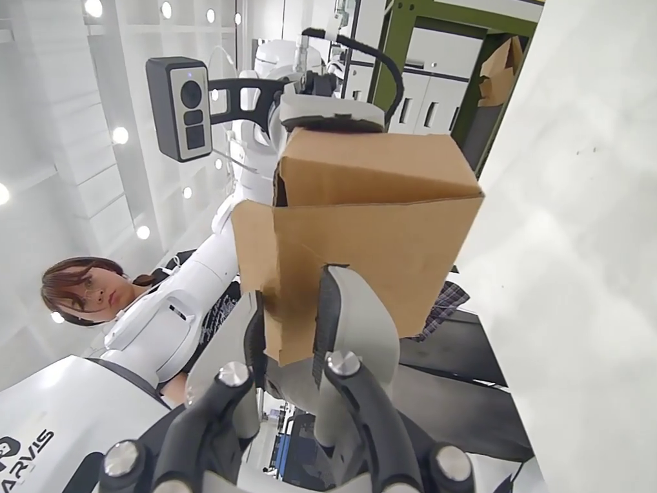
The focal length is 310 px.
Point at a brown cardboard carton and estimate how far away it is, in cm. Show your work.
Pixel: (351, 183)
Opposite edges: (239, 258), (479, 205)
Size in the image = √((479 - 239)² + (258 - 205)²) = 246 px
Real size ≈ 11.5 cm
Depth = focal length × real size / size in the image = 310 × 11.5 / 246 = 14.5 cm
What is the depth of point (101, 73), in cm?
361.6
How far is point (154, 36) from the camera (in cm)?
384.4
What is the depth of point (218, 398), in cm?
7.8
